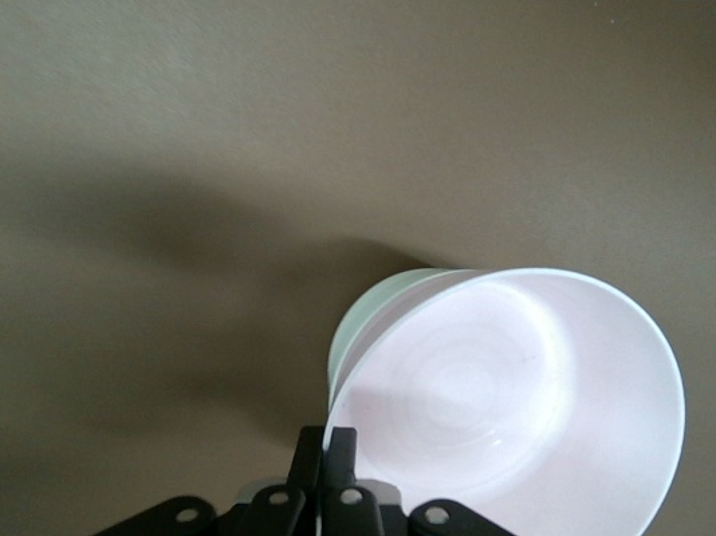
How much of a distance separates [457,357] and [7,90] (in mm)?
204

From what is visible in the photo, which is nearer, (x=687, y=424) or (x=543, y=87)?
(x=543, y=87)

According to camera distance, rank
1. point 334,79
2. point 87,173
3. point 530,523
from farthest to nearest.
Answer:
point 334,79
point 87,173
point 530,523

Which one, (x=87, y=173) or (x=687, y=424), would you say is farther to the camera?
(x=687, y=424)

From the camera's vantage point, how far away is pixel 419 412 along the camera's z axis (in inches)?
8.45

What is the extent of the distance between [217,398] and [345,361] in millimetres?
108

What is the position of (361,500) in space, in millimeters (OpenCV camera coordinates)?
(1, 53, 118)

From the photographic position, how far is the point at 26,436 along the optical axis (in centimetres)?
23.6

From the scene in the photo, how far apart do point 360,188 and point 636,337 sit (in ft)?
0.448

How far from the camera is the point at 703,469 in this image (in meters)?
0.379

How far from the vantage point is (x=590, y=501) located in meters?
0.185

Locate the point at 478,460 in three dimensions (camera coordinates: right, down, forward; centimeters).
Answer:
(5.0, 8.0, 21.5)

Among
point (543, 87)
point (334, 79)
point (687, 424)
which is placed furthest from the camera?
point (687, 424)

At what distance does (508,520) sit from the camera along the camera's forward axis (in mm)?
197

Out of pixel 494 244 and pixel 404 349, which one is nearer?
pixel 404 349

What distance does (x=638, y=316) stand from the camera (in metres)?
0.163

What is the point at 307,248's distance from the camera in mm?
253

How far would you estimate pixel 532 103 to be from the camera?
0.882 feet

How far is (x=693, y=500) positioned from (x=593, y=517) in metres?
0.275

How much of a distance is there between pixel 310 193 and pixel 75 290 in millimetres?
112

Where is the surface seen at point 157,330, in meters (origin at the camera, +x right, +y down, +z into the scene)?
(-0.093, 0.029, 0.241)

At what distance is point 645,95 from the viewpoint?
29.0cm

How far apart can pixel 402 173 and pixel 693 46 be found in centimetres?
18.8
